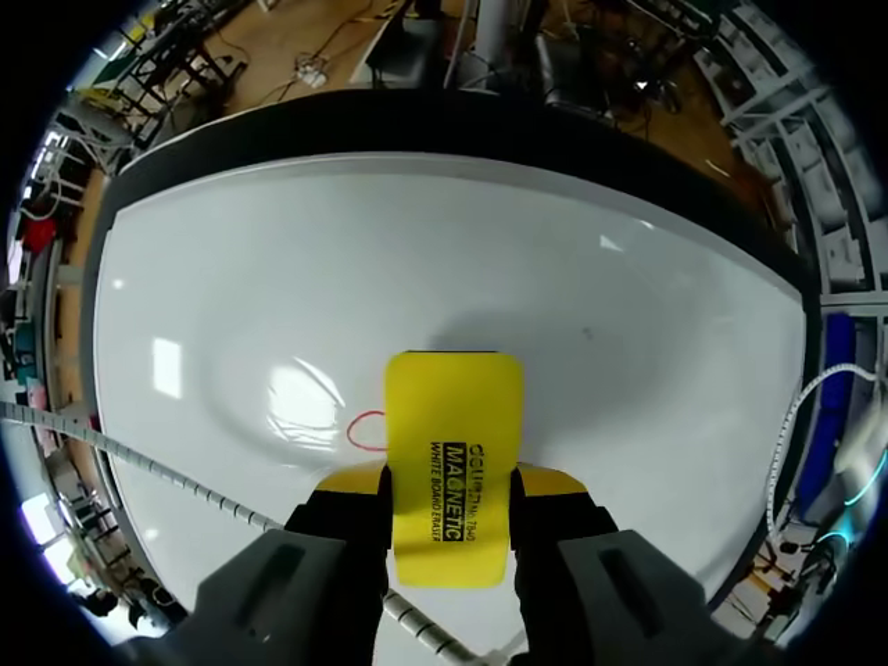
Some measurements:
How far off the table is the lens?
Around 0.147 m
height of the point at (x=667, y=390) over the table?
Around 0.000 m
